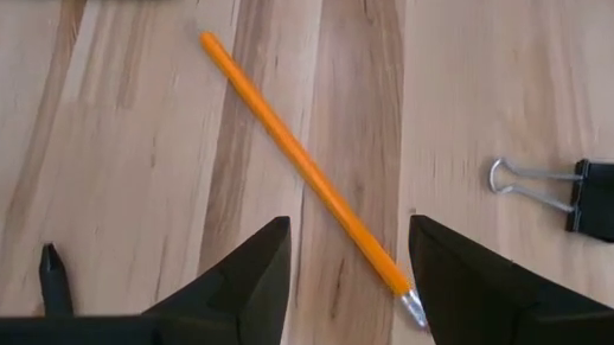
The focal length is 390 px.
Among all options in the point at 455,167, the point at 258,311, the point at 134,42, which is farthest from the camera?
the point at 134,42

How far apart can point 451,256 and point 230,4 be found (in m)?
0.179

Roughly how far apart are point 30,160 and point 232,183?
0.104m

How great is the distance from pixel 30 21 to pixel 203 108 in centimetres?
11.5

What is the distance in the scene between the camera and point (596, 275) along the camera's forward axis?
0.157 metres

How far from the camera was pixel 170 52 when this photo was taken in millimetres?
200

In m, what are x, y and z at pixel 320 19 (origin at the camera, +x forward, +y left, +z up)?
(0.196, -0.007, 0.079)

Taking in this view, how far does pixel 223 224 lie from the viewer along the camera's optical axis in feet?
0.579

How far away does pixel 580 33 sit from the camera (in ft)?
0.596

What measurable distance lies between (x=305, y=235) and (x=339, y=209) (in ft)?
0.063

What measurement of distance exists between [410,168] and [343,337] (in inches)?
3.09

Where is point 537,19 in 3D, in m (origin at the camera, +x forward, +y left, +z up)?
(0.186, -0.115, 0.076)

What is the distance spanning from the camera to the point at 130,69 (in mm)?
200

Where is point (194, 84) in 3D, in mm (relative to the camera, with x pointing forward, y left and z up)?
(194, 56, 44)

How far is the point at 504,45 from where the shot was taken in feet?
0.603

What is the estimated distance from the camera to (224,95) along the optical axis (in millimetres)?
191

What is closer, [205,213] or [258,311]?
[258,311]

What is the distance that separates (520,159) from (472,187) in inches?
1.04

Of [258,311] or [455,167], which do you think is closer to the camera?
[258,311]

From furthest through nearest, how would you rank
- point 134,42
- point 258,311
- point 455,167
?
point 134,42 → point 455,167 → point 258,311

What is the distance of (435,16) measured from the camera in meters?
0.191

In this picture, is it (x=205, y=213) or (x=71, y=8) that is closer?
(x=205, y=213)

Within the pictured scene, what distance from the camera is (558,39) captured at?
0.182 metres
